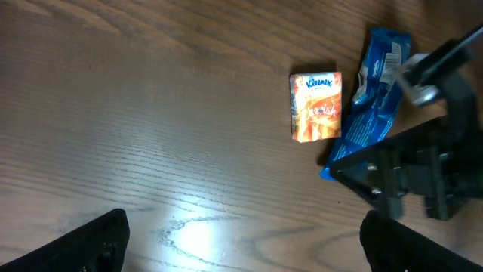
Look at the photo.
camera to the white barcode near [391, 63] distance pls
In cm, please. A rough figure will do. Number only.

27

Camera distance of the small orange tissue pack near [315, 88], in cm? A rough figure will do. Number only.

26

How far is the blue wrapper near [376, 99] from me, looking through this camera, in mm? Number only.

282

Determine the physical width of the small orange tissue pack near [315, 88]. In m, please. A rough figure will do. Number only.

0.06

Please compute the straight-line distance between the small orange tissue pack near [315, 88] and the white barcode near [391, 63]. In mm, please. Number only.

96

